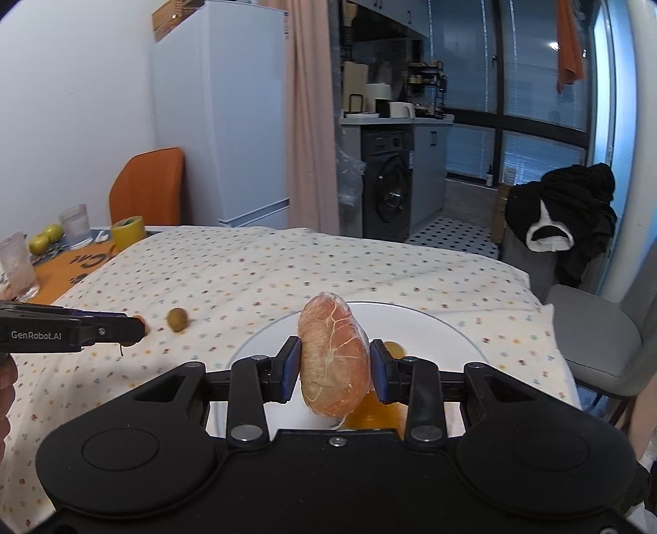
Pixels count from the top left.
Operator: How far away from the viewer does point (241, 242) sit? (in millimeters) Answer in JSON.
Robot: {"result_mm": 528}
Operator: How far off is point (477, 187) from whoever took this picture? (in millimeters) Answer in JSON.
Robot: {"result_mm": 2387}
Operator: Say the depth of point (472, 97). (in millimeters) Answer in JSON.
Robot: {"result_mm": 2179}
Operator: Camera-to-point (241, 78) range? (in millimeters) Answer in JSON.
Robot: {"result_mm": 908}
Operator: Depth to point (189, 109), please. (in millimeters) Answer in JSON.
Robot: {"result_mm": 938}
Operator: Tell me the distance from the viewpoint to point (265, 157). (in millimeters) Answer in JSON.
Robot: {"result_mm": 1123}
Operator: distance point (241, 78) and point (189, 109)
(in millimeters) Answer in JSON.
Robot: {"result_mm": 227}
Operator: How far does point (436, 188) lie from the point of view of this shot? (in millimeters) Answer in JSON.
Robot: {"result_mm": 2451}
